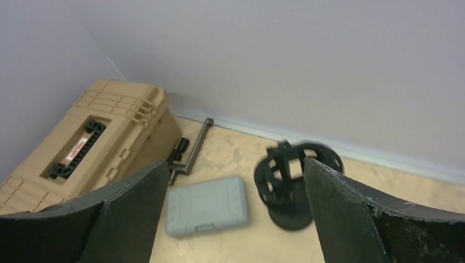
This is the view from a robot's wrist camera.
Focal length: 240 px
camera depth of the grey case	21.9 in
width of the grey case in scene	4.6 in
